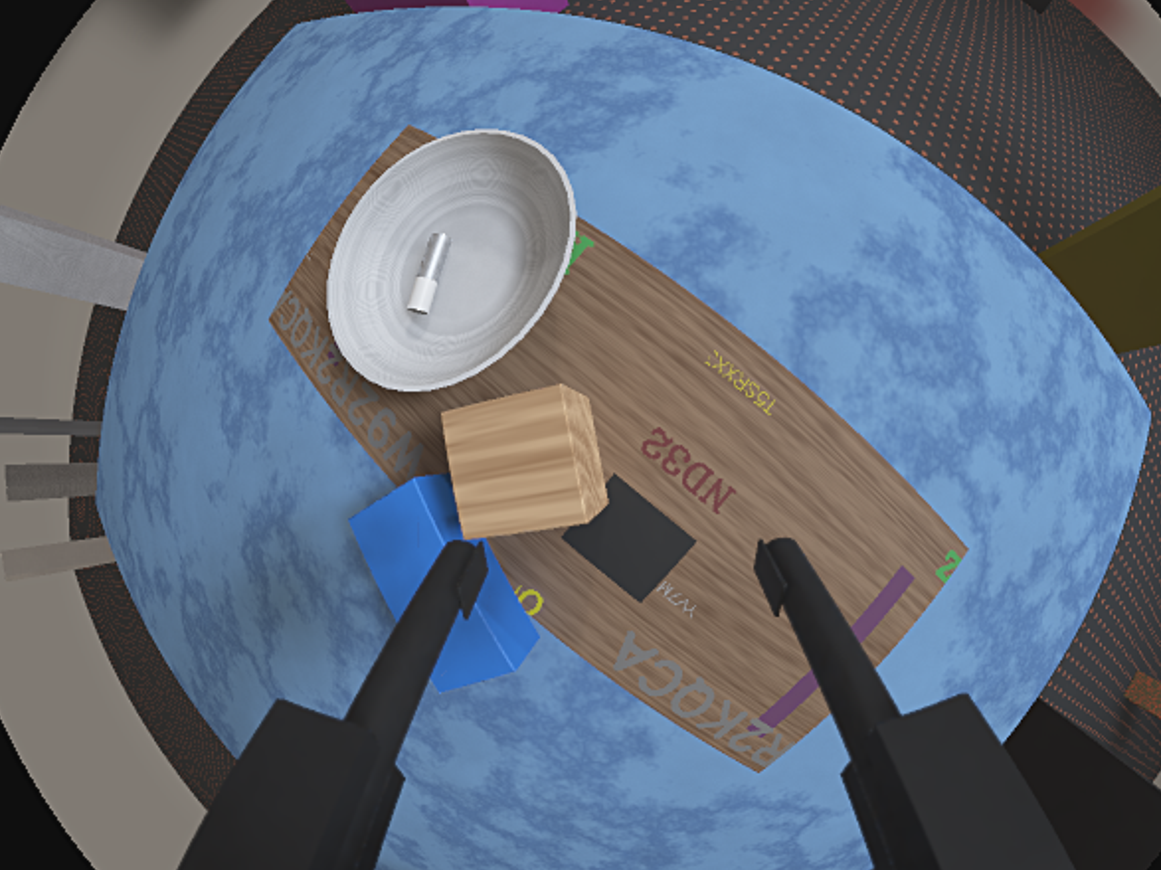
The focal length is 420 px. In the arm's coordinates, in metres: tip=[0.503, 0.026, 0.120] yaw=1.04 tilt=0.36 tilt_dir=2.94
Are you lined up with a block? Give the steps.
Block: at (406, 556)
Spot straight below the gripper: (644, 505)
Offset right in the image ~ -0.120 m
Offset up in the image ~ -0.025 m
Image right, in the arm's axes = (cos(yaw), sin(yaw)) = (cos(1.04), sin(1.04)) = (0.506, 0.862)
Image up, in the arm's axes = (-sin(yaw), cos(yaw)) = (-0.862, 0.506)
Move = offset right * image right + offset up * image up = -0.120 * (0.506, 0.862) + (-0.025) * (-0.862, 0.506) = (-0.039, -0.116) m
New position = tip + move = (0.503, 0.026) + (-0.039, -0.116) = (0.464, -0.090) m
Length of the move = sqrt((-0.039)**2 + (-0.116)**2) = 0.122 m
Lined up (within 0.02 m)? 0.122 >= 0.02, so no
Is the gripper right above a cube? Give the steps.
Cube: at (525, 463)
Spot straight below the gripper: (644, 505)
Offset right in the image ~ -0.045 m
Offset up in the image ~ 0.026 m
Image right, in the arm's axes = (cos(yaw), sin(yaw)) = (cos(1.04), sin(1.04)) = (0.506, 0.862)
Image up, in the arm's axes = (-sin(yaw), cos(yaw)) = (-0.862, 0.506)
Move = offset right * image right + offset up * image up = -0.045 * (0.506, 0.862) + 0.026 * (-0.862, 0.506) = (-0.045, -0.026) m
New position = tip + move = (0.503, 0.026) + (-0.045, -0.026) = (0.458, 0.000) m
Length of the move = sqrt((-0.045)**2 + (-0.026)**2) = 0.052 m
Lined up (within 0.02 m)? 0.052 >= 0.02, so no
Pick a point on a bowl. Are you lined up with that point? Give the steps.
Bowl: at (481, 271)
Spot straight below the gripper: (644, 505)
Offset right in the image ~ -0.096 m
Offset up in the image ~ 0.137 m
Image right, in the arm's axes = (cos(yaw), sin(yaw)) = (cos(1.04), sin(1.04)) = (0.506, 0.862)
Image up, in the arm's axes = (-sin(yaw), cos(yaw)) = (-0.862, 0.506)
Move = offset right * image right + offset up * image up = -0.096 * (0.506, 0.862) + 0.137 * (-0.862, 0.506) = (-0.167, -0.013) m
New position = tip + move = (0.503, 0.026) + (-0.167, -0.013) = (0.336, 0.013) m
Length of the move = sqrt((-0.167)**2 + (-0.013)**2) = 0.168 m
Lined up (within 0.02 m)? 0.168 >= 0.02, so no
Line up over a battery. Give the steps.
Battery: at (428, 273)
Spot straight below the gripper: (644, 505)
Offset right in the image ~ -0.125 m
Offset up in the image ~ 0.136 m
Image right, in the arm's axes = (cos(yaw), sin(yaw)) = (cos(1.04), sin(1.04)) = (0.506, 0.862)
Image up, in the arm's axes = (-sin(yaw), cos(yaw)) = (-0.862, 0.506)
Move = offset right * image right + offset up * image up = -0.125 * (0.506, 0.862) + 0.136 * (-0.862, 0.506) = (-0.180, -0.039) m
New position = tip + move = (0.503, 0.026) + (-0.180, -0.039) = (0.323, -0.013) m
Length of the move = sqrt((-0.180)**2 + (-0.039)**2) = 0.184 m
Lined up before moving (within 0.02 m)? 0.184 >= 0.02, so no
